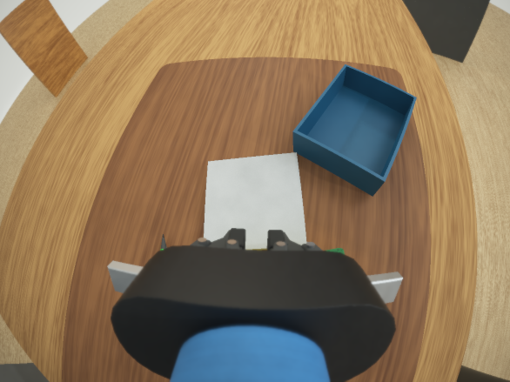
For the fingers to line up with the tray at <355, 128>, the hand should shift 11 cm to the right.
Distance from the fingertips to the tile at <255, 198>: 9 cm.
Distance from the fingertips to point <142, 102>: 30 cm.
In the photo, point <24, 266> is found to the left of the gripper.
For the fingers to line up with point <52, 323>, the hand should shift 28 cm to the left.
